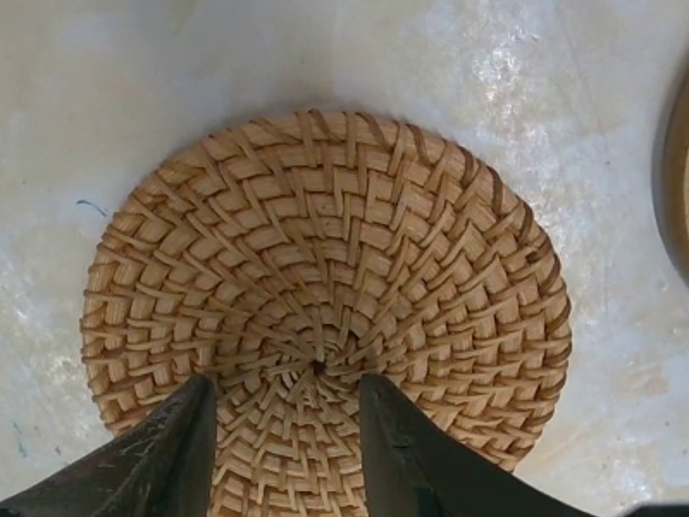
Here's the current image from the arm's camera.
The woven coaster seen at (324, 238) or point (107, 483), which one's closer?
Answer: It's point (107, 483).
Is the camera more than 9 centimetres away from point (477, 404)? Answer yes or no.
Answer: yes
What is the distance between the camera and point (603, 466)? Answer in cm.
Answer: It's 16.6 centimetres away.
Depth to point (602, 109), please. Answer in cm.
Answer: Looks like 13.7 centimetres.
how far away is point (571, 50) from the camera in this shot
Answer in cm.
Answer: I'd estimate 13.3 centimetres.
